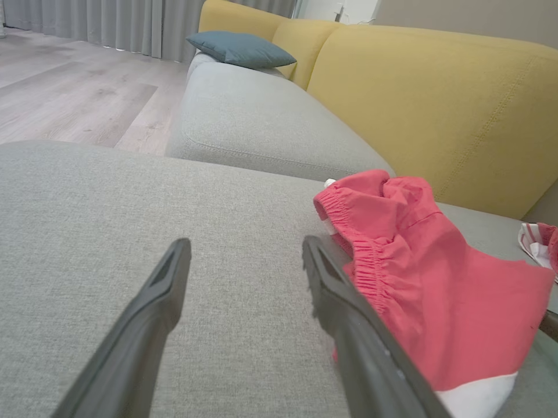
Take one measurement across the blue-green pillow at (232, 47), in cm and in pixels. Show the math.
Physical size ≈ 66.0 cm
Endpoints: (187, 37), (295, 61)
Size in the image = √((295 - 187)² + (61 - 37)²) = 111 px
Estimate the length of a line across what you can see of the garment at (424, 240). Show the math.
Physical size ≈ 20.7 cm
Endpoints: (371, 170), (520, 366)
Size in the image = √((520 - 371)² + (366 - 170)²) = 246 px
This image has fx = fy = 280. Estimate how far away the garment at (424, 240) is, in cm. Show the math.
Depth = focal length · physical size / size in the image = 280 · 20.7 / 246 = 23.6 cm
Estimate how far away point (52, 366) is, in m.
0.156
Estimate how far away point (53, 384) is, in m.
0.150
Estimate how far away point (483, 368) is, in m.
0.195
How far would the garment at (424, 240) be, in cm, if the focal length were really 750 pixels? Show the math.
Depth = focal length · physical size / size in the image = 750 · 20.7 / 246 = 63.1 cm
